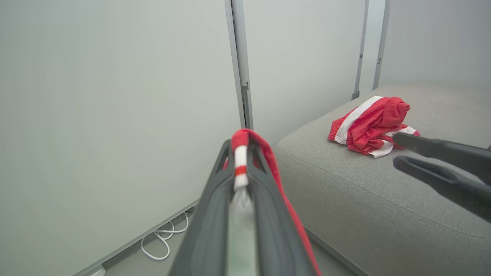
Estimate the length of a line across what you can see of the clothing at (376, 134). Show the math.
True size: about 14.2 cm
Opposite edges: (358, 106), (388, 153)
Apparent size = sqrt((388 - 358)^2 + (153 - 106)^2) = 56 px
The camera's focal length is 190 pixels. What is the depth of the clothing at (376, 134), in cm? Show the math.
Depth = focal length * true size / apparent size = 190 * 14.2 / 56 = 48.2 cm
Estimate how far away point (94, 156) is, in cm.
53.0
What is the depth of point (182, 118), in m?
0.667
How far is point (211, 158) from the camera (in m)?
0.805
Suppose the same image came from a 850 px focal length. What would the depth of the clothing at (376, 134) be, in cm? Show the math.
Depth = focal length * true size / apparent size = 850 * 14.2 / 56 = 215.5 cm
